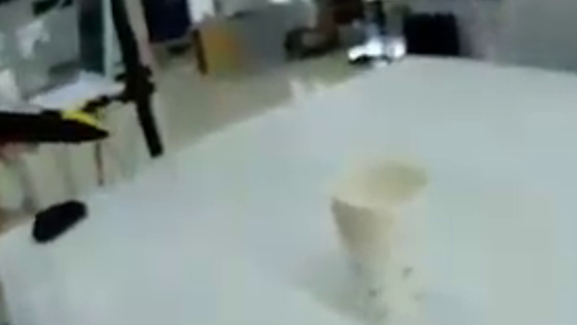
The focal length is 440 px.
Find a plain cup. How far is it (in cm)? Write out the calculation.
Position in the image: (369, 211)
Endpoints: (339, 238), (416, 243)
Size in the image = sqrt((416 - 339)**2 + (243 - 238)**2) = 77 px
True size ~ 5.4 cm
Distance from the camera = focal length * true size / size in the image = 440 * 5.4 / 77 = 30.9 cm
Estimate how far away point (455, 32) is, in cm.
389.7
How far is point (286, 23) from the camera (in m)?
5.14
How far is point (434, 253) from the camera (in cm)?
40.9
